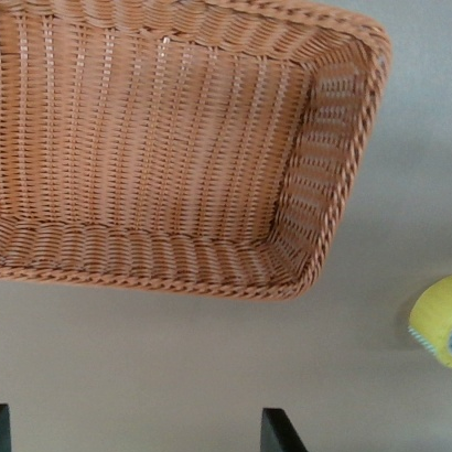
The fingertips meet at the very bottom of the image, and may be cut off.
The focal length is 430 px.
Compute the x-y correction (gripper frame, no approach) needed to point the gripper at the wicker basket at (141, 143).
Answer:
Left by 1.0 cm, then up by 15.6 cm
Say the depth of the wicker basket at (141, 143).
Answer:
About 38.6 cm
